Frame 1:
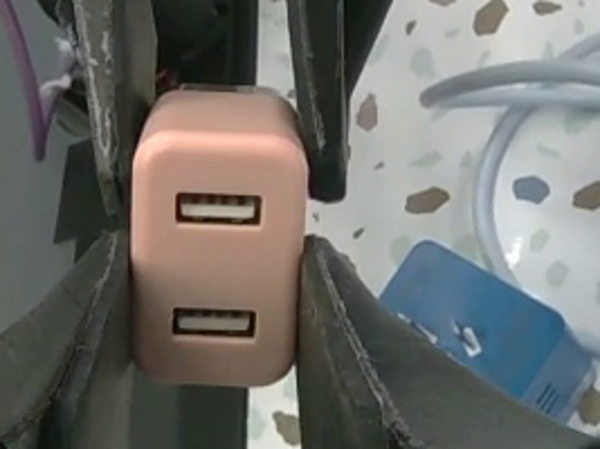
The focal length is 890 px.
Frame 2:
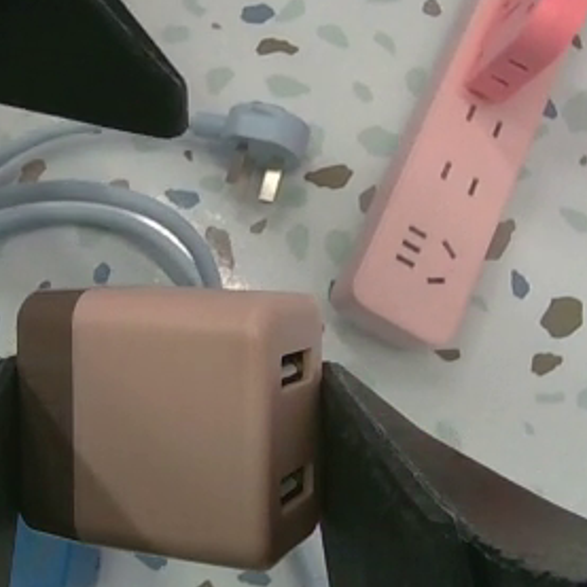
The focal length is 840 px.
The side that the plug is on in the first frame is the right.
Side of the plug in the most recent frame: left.
